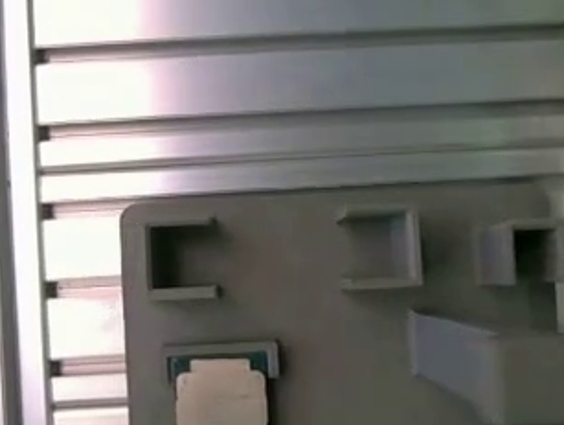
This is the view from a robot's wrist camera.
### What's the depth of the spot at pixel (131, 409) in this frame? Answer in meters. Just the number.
0.356

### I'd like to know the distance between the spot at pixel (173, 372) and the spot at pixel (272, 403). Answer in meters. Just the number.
0.052

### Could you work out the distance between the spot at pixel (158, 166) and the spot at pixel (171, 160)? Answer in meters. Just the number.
0.007

